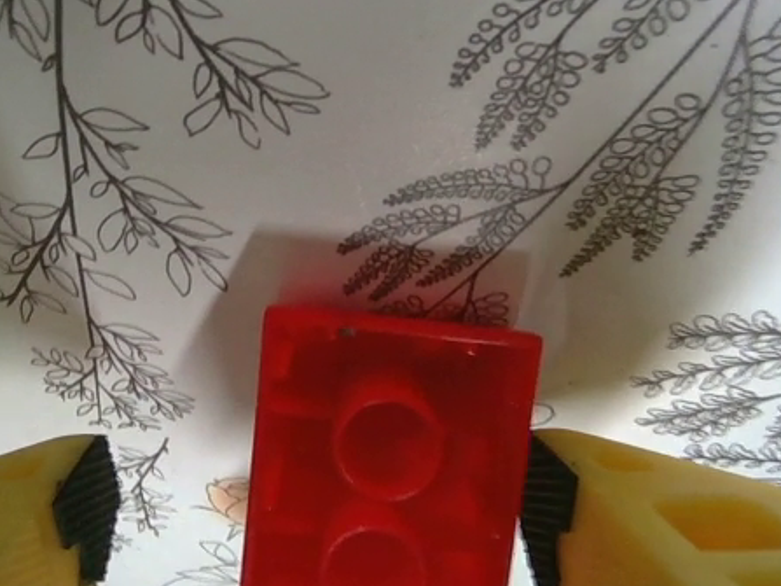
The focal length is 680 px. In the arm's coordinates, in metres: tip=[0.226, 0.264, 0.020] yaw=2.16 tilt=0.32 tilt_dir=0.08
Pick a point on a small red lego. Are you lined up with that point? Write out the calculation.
Small red lego: at (381, 466)
Where the gripper would land: (317, 462)
Error right in the image ≈ 0.008 m
Error up in the image ≈ 0.013 m
Image right, in the arm's axes = (cos(yaw), sin(yaw)) = (cos(2.16), sin(2.16)) = (-0.556, 0.831)
Image up, in the arm's axes = (-sin(yaw), cos(yaw)) = (-0.831, -0.556)
Move = error right · image right + error up · image up = 0.008 · (-0.556, 0.831) + 0.013 · (-0.831, -0.556) = (-0.015, -0.001) m
Target = tip + move = (0.226, 0.264) + (-0.015, -0.001) = (0.211, 0.263) m
Length of the move = √((-0.015)² + (-0.001)²) = 0.015 m
Lined up (within 0.02 m)? 0.015 < 0.02, so yes
